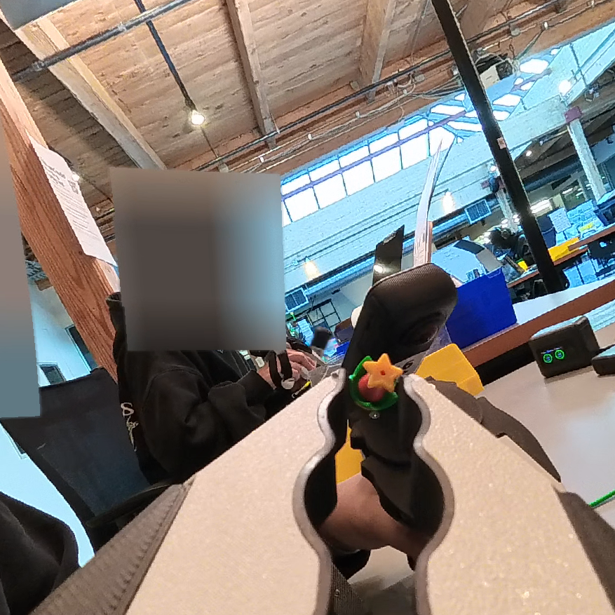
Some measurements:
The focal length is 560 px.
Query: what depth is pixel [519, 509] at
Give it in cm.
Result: Roughly 8.1 centimetres
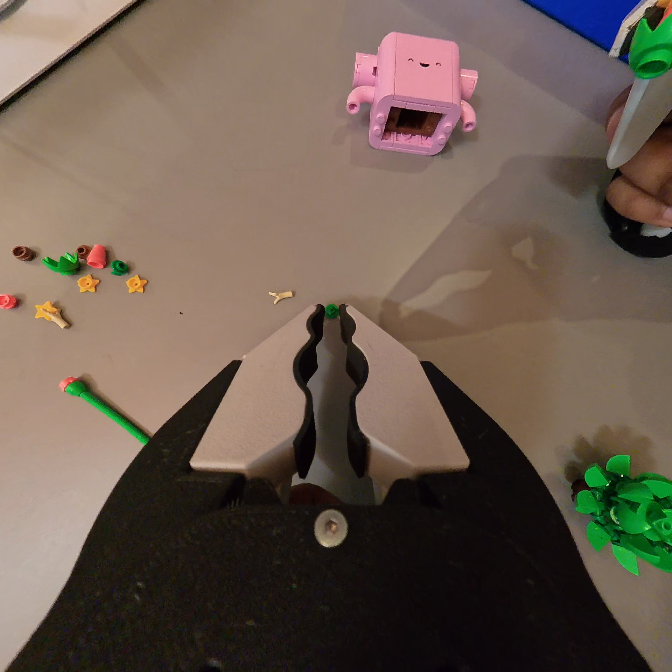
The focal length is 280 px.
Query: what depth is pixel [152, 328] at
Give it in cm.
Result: Roughly 15.1 centimetres
